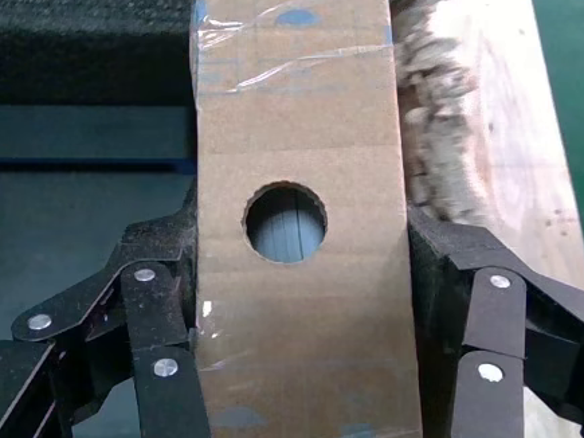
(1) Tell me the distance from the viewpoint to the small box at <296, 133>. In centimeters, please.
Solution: Close to 14.0 cm.
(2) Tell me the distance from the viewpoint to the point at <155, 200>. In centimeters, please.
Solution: Close to 39.1 cm.
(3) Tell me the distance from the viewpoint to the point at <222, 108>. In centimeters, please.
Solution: Close to 14.0 cm.
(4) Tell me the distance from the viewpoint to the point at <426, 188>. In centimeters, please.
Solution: Close to 16.6 cm.
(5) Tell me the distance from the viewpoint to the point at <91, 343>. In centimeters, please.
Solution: Close to 10.7 cm.
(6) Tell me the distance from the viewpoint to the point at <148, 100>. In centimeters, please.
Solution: Close to 37.8 cm.
